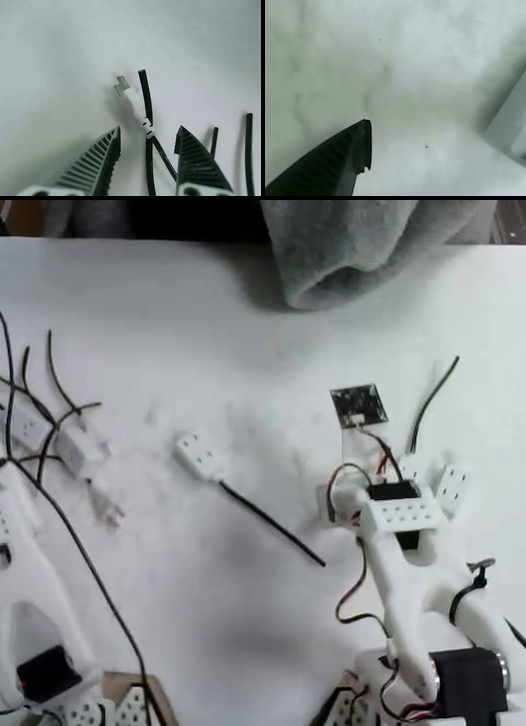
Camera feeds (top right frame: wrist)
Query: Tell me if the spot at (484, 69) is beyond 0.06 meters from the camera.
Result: yes
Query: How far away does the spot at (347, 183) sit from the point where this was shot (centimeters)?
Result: 10.7 centimeters
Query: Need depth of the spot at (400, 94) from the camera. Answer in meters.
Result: 0.136 meters
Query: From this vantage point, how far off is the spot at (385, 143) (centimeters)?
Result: 13.9 centimeters
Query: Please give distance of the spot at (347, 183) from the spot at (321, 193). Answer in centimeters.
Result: 1.6 centimeters
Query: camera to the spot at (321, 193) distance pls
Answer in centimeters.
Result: 9.2 centimeters
